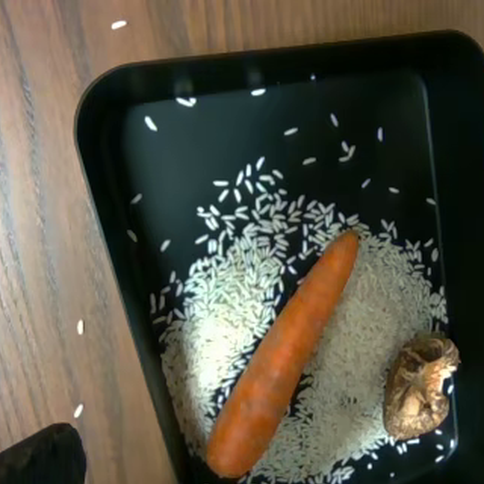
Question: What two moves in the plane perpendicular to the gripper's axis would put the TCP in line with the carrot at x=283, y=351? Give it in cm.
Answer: 1.5 centimeters left and 6.6 centimeters down

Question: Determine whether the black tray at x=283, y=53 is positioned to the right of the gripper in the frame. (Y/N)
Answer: N

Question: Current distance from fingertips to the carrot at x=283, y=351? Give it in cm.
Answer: 14.3 centimeters

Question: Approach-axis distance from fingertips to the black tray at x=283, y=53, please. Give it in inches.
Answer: 5.7 inches

